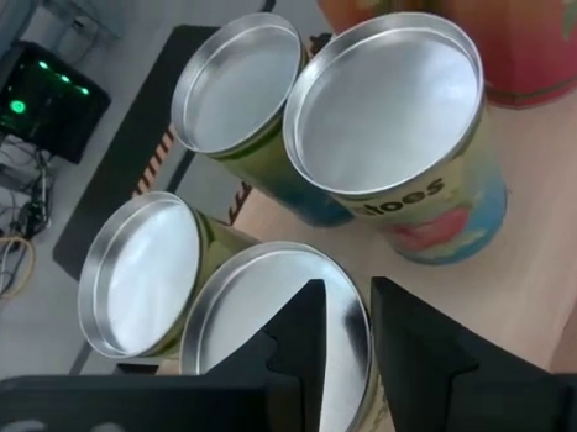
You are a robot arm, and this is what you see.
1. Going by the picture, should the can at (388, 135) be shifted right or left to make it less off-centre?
left
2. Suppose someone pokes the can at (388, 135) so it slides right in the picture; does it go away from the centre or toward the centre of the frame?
away from the centre
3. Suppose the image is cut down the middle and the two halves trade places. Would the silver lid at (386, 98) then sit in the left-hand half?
yes
